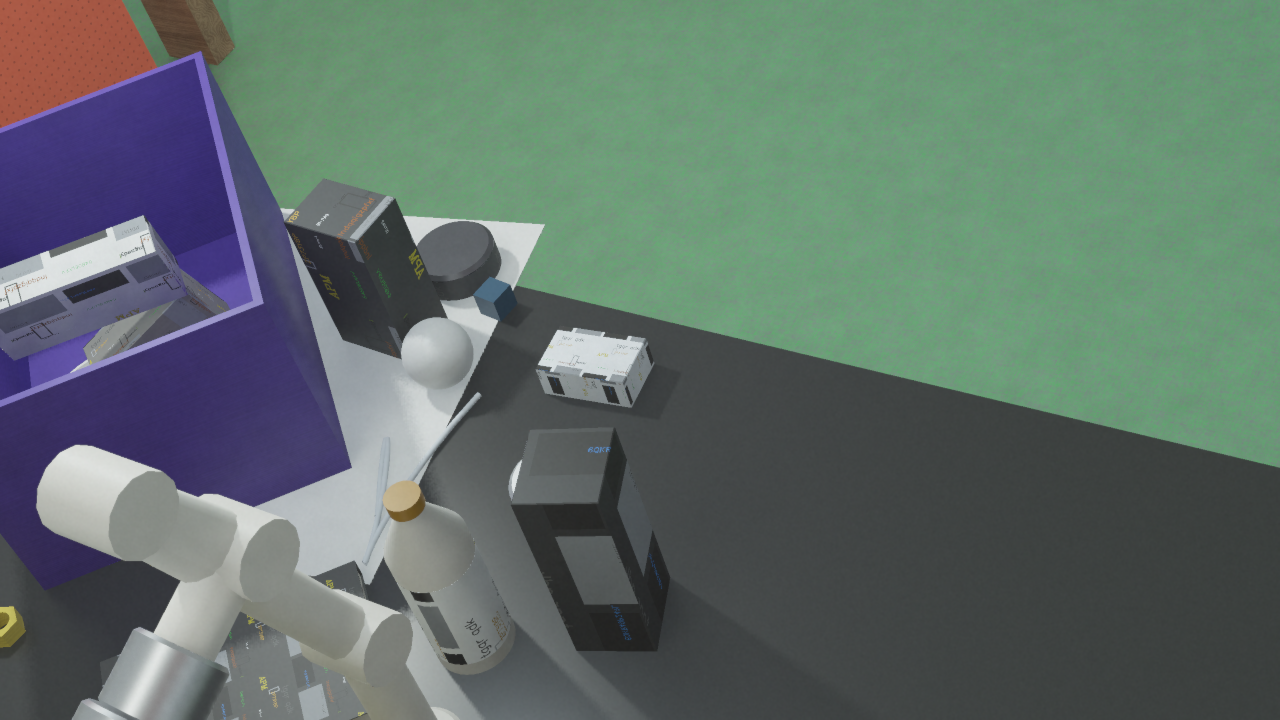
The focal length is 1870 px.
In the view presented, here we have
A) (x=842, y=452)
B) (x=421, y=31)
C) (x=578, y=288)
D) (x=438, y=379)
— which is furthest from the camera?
(x=421, y=31)

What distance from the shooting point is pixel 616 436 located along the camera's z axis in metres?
1.415

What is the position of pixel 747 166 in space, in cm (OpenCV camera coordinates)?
(18.3, -32.9, 317.7)

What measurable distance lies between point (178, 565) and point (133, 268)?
55.8cm

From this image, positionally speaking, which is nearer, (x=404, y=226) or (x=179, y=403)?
(x=179, y=403)

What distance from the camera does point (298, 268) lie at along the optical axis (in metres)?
1.931

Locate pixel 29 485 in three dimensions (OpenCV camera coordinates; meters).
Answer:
(-0.529, 0.109, 1.616)

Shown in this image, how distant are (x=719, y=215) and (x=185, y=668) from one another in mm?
2051

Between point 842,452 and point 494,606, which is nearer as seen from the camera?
point 494,606

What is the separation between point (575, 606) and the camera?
57.94 inches

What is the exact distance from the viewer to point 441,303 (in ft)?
5.940

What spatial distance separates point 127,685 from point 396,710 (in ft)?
0.922

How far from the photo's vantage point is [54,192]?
6.204 ft

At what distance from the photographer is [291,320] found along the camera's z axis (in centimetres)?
170.7

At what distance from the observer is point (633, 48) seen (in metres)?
3.476

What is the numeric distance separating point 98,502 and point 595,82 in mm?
2446

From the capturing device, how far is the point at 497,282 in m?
1.805
